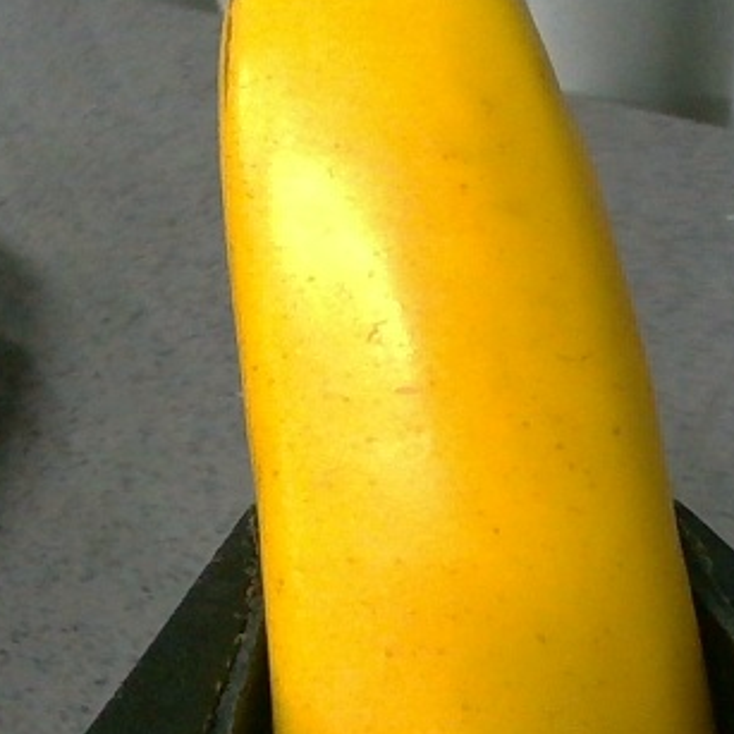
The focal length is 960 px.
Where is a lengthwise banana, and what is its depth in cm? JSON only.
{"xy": [488, 675], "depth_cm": 6.5}
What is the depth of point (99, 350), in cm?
38.5
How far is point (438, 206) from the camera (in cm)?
7.4
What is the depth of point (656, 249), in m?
0.35
